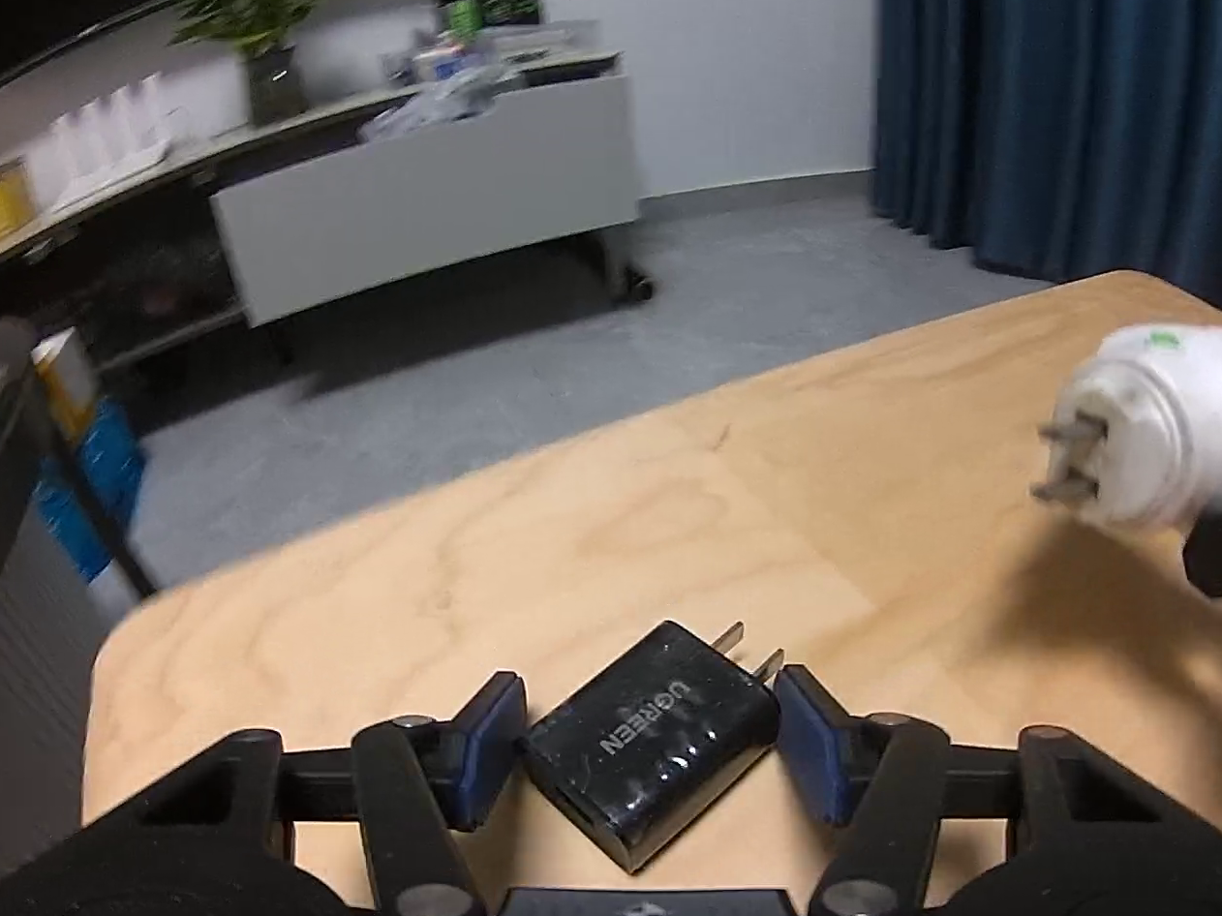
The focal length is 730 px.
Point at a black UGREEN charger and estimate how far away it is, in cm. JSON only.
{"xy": [653, 744], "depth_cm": 13.6}
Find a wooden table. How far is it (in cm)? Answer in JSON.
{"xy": [749, 492], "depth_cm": 23.3}
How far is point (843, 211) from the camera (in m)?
1.612
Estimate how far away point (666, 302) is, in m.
1.252
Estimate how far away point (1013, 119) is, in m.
1.107
